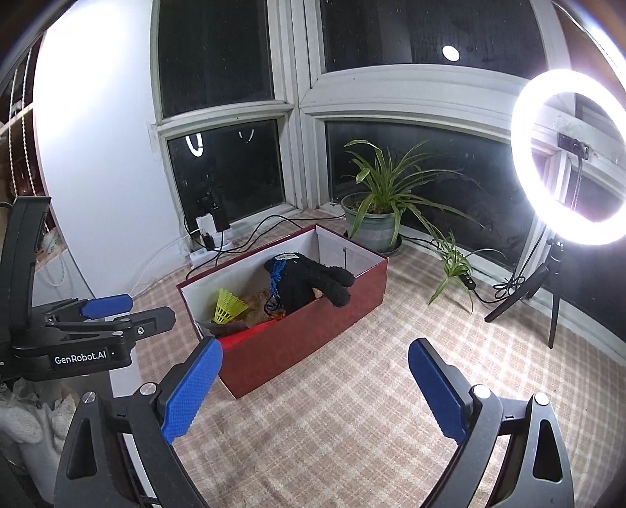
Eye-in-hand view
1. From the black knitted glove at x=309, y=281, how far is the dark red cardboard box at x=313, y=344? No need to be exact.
10 cm
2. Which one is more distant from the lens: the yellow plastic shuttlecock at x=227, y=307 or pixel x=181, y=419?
the yellow plastic shuttlecock at x=227, y=307
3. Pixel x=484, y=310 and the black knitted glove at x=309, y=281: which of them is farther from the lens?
pixel x=484, y=310
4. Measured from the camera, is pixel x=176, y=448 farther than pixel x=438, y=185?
no
